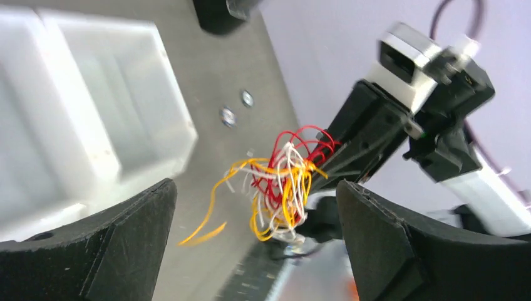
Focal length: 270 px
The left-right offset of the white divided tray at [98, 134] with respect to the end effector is 145 mm to the left.
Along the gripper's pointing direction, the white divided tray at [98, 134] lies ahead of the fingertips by 84 mm.
